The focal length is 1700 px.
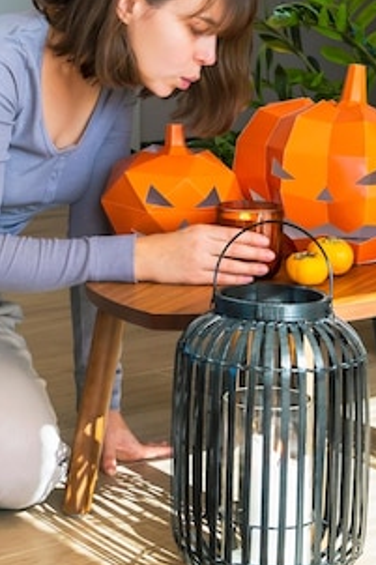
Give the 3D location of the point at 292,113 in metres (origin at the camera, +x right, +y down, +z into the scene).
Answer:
(0.16, -0.26, 2.62)

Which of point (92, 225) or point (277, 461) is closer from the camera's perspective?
point (277, 461)

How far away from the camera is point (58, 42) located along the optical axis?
2398 millimetres

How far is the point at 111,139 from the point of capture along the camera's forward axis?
2.59 metres

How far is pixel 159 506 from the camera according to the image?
8.41ft

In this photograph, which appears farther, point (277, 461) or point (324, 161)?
point (324, 161)

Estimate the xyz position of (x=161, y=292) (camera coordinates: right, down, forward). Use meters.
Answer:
(-0.04, 0.01, 2.34)

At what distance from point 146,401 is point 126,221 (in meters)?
0.71

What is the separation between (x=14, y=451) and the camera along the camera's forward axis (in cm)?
246

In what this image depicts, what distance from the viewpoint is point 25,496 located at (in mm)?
2494

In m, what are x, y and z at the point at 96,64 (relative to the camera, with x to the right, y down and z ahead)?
(-0.13, -0.30, 2.35)

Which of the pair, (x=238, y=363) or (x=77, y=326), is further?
(x=77, y=326)

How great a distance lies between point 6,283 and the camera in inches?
92.7

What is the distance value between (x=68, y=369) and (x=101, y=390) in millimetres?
937

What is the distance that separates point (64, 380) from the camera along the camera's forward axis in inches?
130

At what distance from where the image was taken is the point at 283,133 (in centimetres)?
256

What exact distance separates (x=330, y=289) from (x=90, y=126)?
0.55 metres

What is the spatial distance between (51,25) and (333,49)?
1.33m

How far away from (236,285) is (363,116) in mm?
402

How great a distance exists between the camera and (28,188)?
2.50 metres

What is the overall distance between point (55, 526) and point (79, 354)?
14.4 inches
